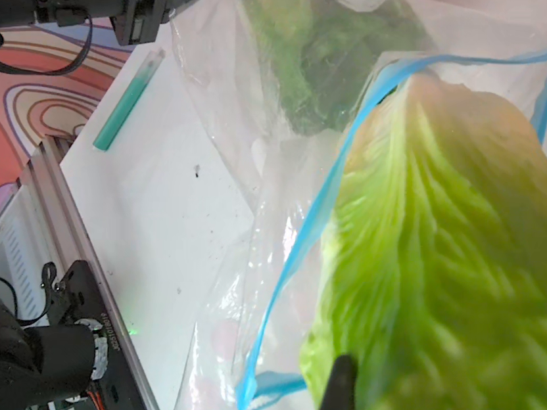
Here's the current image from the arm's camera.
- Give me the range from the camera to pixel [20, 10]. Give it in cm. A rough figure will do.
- Around 32 cm.
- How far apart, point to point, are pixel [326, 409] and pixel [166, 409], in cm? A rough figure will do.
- Around 40 cm.
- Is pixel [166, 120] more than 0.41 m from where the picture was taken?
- Yes.
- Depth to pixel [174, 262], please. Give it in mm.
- Around 473 mm.
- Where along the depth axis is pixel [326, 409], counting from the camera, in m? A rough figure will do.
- Around 0.08 m.
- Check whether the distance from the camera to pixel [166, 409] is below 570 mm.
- Yes.
